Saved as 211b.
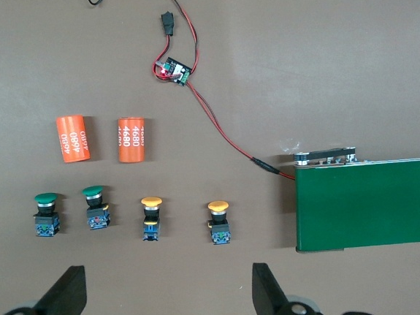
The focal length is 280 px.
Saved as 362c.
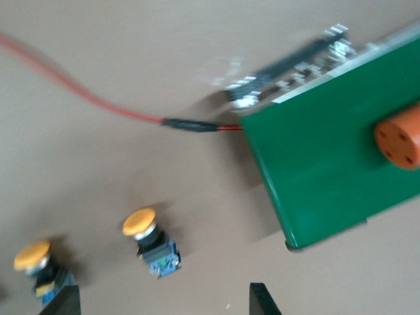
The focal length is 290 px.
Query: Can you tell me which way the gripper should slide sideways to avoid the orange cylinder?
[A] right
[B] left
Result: [B] left
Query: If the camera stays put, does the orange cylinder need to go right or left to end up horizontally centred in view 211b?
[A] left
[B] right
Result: [B] right
